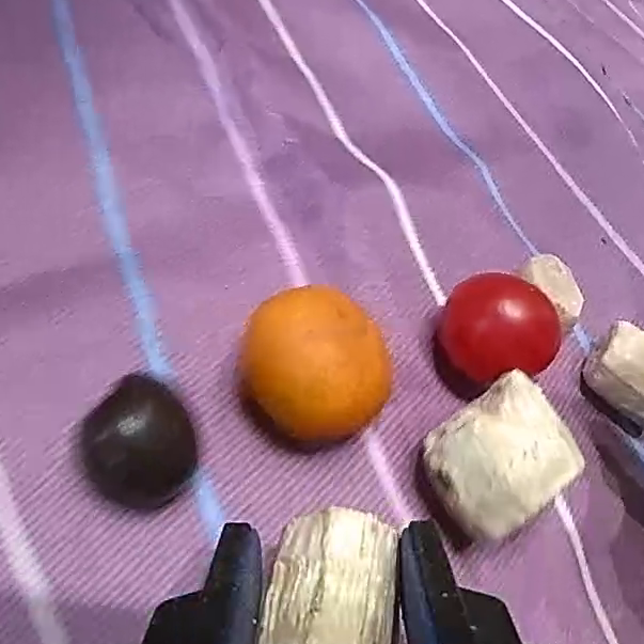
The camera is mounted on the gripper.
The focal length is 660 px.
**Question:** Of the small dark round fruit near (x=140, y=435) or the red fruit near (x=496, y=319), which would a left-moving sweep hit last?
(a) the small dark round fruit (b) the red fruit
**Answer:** (a) the small dark round fruit

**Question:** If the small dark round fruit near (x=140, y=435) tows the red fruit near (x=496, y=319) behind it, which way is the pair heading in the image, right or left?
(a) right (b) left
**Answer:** (b) left

